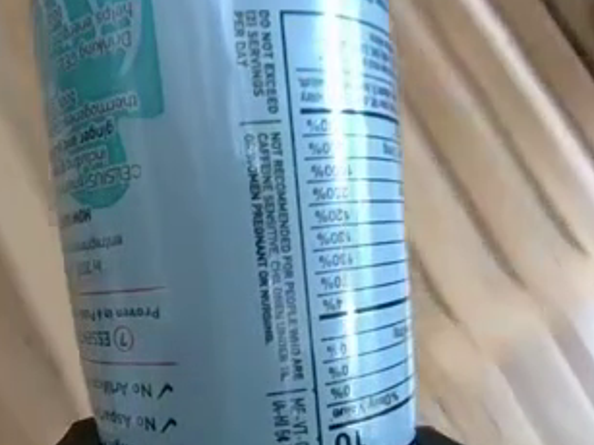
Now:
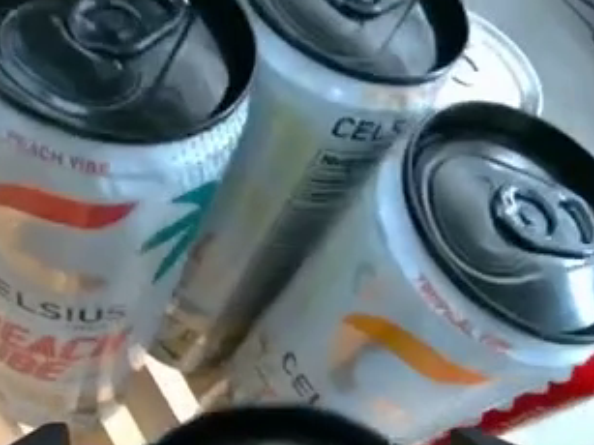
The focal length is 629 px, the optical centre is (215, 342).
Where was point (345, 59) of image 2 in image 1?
out of view
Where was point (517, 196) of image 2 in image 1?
out of view
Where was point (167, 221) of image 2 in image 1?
out of view
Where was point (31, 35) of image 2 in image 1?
out of view
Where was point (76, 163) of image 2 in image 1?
out of view
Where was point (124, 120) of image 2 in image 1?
out of view
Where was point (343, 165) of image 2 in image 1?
out of view
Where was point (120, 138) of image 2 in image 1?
out of view
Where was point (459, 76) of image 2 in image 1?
out of view
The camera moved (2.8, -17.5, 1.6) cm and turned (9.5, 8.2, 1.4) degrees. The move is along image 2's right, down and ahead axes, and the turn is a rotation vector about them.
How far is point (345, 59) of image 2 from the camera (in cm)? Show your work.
Match in image 1: out of view, so can't triangulate
Estimated depth ≈ 12.1 cm
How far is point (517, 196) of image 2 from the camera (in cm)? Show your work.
Match in image 1: out of view, so can't triangulate
Estimated depth ≈ 11.9 cm
